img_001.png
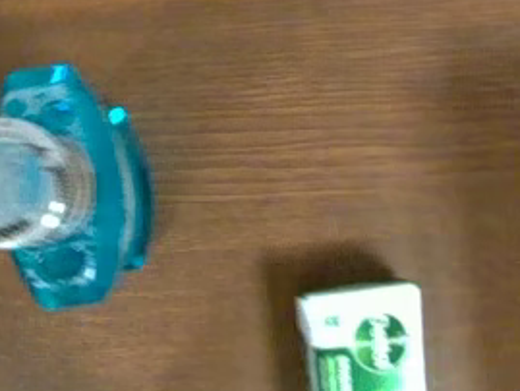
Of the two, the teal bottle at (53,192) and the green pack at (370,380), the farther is the green pack.
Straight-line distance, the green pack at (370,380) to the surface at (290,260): 7 cm.
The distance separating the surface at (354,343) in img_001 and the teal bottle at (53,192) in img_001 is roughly 19 cm.
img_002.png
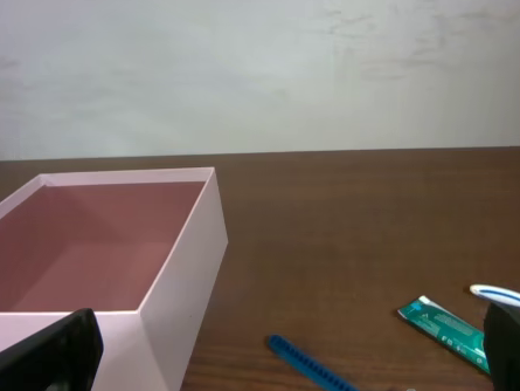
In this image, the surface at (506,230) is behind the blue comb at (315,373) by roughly 12 cm.
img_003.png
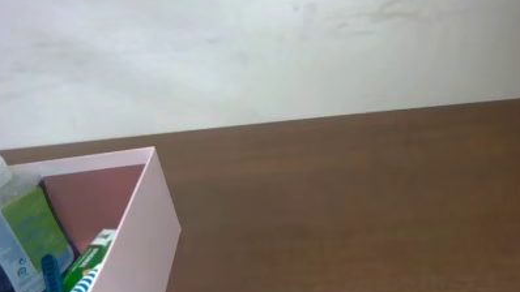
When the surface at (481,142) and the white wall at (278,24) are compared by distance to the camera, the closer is the surface at (481,142).
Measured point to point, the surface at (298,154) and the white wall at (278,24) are 18 cm apart.
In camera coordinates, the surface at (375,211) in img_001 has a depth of 33 cm.
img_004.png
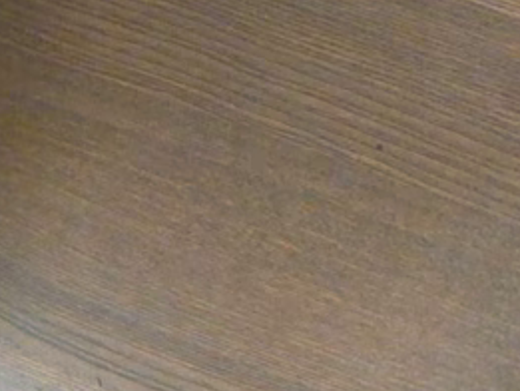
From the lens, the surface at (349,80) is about 38 cm away.
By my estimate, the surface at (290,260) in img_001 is 33 cm from the camera.
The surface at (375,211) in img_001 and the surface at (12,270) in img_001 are 19 cm apart.
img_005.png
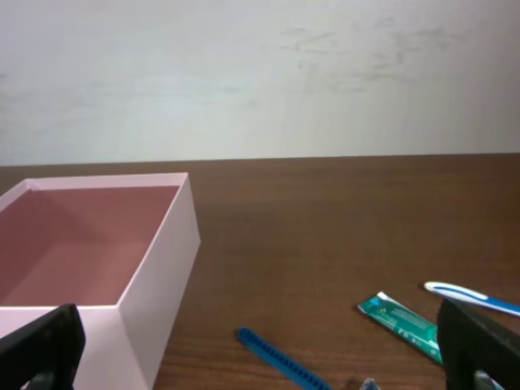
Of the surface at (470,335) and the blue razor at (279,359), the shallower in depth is the surface at (470,335).
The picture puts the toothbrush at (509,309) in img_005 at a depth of 30 cm.
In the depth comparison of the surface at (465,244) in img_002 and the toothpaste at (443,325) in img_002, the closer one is the toothpaste at (443,325) in img_002.
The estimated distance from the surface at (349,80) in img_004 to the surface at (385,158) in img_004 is 5 cm.
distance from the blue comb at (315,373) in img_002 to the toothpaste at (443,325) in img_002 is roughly 11 cm
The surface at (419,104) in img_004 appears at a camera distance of 37 cm.
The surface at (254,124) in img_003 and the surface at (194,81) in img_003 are 10 cm apart.
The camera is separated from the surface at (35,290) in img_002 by 39 cm.
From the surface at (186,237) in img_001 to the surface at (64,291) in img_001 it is 14 cm.
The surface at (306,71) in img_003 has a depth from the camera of 60 cm.
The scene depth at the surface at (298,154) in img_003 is 53 cm.
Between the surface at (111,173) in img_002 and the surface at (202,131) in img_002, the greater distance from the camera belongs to the surface at (202,131) in img_002.
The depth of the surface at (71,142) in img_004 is 39 cm.
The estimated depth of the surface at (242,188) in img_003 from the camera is 48 cm.
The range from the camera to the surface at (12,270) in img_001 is 32 cm.
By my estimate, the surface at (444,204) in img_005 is 46 cm from the camera.
